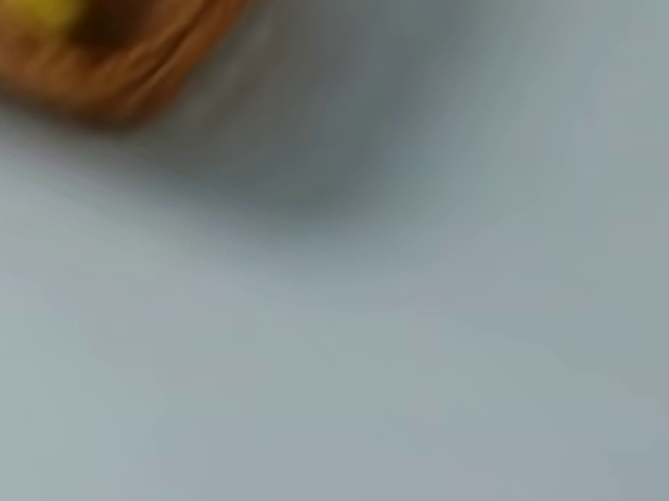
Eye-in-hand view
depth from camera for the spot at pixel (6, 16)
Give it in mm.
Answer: About 605 millimetres.
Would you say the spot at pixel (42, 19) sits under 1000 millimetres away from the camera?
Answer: Yes.
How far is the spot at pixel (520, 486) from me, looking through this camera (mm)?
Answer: About 526 millimetres.
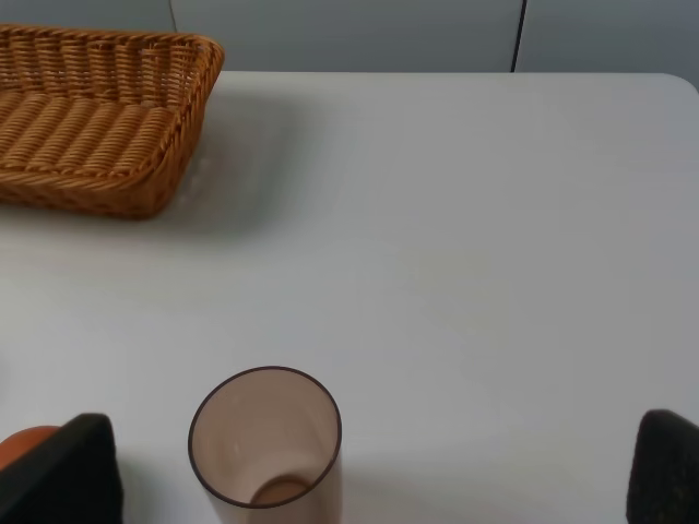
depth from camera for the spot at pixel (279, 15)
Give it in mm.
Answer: About 768 millimetres.
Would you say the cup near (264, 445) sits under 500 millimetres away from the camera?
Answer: Yes.
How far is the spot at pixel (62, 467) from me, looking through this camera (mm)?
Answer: About 98 millimetres.
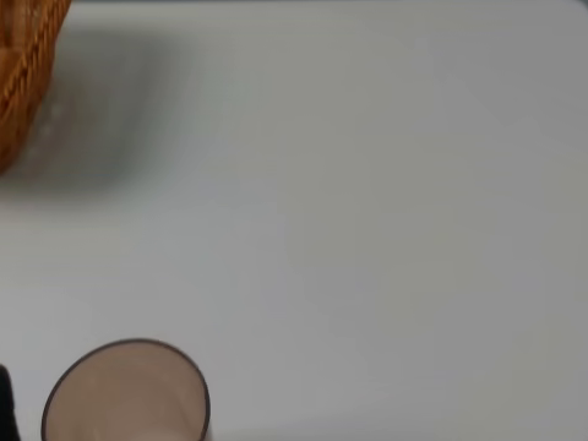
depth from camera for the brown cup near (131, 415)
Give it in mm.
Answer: About 357 millimetres.
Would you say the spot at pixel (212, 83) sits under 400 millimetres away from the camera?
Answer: No.
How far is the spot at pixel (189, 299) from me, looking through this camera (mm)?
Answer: About 458 millimetres.
